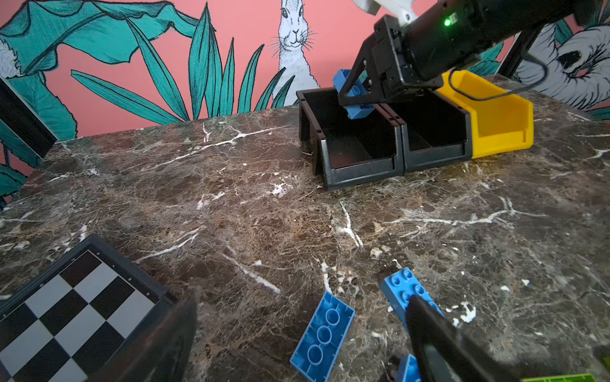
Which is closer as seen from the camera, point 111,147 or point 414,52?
point 414,52

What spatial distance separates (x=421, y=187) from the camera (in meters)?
0.333

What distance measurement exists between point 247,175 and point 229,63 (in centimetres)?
25.3

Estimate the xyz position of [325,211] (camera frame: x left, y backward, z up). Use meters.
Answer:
(-0.037, -0.305, -0.037)

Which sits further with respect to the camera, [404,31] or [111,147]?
[111,147]

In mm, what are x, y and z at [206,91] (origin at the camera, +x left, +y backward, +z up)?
(205, -475, 191)

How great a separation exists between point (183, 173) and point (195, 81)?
21.1 cm

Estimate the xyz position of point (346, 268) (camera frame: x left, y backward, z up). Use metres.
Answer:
(-0.056, -0.252, -0.092)

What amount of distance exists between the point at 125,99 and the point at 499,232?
26.66 inches

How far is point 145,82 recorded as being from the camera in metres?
0.432

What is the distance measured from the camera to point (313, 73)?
1.697 feet

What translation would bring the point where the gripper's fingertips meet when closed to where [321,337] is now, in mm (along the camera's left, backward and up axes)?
(-21, -98, -78)

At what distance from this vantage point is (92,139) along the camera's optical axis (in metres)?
0.424

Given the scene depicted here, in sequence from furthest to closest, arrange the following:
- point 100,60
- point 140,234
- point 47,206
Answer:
point 100,60, point 47,206, point 140,234

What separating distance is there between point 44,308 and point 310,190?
298 millimetres

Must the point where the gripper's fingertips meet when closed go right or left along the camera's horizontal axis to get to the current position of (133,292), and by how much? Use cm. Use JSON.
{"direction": "left", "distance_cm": 15.4}

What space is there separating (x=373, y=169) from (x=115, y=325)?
0.322 m

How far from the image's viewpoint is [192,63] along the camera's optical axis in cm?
43.4

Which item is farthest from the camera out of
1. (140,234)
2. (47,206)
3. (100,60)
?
(100,60)

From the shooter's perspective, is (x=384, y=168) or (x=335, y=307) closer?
(x=335, y=307)

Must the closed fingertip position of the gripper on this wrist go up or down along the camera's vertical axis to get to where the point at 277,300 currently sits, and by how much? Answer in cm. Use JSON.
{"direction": "down", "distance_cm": 6.5}

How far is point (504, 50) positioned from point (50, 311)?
1041 mm

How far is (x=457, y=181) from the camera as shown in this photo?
1.118 ft

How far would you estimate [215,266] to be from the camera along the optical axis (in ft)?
0.836

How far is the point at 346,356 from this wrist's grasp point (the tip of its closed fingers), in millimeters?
150

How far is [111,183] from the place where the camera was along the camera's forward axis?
0.345 metres

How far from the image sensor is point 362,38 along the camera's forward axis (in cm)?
49.9
